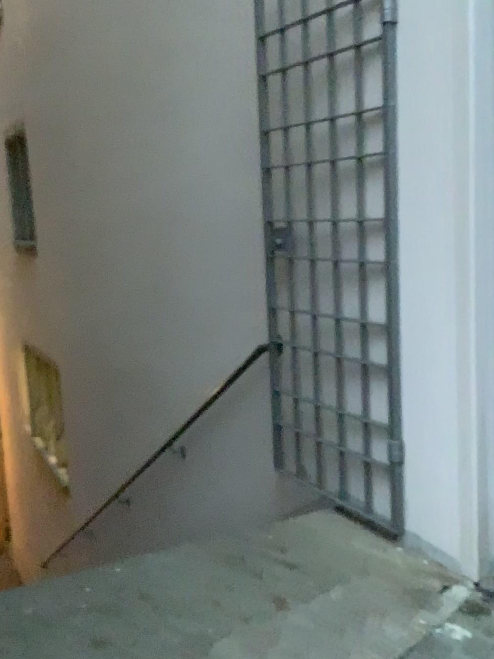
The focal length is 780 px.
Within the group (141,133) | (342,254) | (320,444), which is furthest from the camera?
(141,133)

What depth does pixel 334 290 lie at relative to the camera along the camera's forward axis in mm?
3099

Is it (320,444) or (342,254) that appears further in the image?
(320,444)

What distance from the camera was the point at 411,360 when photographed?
2.68m

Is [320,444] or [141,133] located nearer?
[320,444]

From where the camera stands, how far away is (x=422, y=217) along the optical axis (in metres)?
2.53

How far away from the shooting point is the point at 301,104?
316 centimetres

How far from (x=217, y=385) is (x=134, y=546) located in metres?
1.10

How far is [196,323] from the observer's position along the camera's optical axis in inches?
182

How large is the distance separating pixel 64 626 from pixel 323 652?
2.54 ft

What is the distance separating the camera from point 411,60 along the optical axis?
250cm

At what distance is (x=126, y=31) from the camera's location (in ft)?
16.1

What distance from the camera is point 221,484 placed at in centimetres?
451

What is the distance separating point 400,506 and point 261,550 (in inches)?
20.9

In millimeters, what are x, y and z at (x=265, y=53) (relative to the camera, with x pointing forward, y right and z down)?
(3395, 81, -1203)

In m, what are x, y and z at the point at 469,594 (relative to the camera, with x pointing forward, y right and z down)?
(2.44, 0.69, 0.82)

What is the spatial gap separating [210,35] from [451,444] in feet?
8.31

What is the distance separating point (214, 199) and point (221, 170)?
18cm

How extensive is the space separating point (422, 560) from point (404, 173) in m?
1.31

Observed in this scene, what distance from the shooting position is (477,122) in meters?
2.27

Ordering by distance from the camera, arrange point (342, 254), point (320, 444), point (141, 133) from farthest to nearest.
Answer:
1. point (141, 133)
2. point (320, 444)
3. point (342, 254)

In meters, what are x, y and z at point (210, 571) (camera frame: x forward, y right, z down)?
(2.66, -0.12, 0.82)
